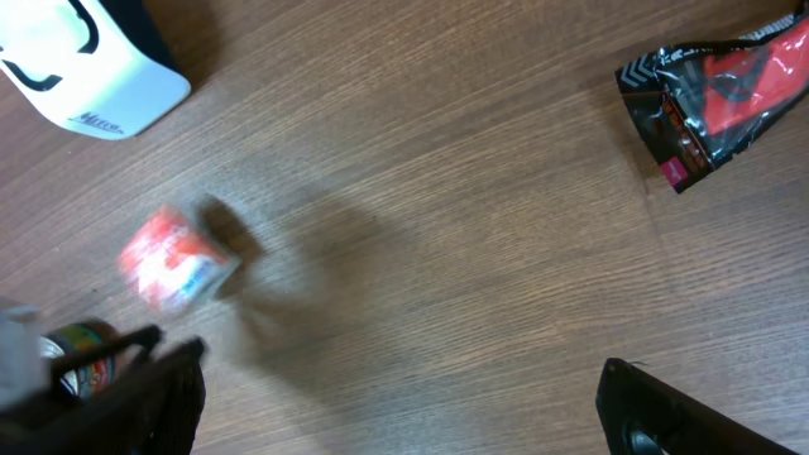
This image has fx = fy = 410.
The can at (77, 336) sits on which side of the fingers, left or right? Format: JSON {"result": "left"}
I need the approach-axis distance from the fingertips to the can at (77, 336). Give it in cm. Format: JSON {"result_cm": 20.3}
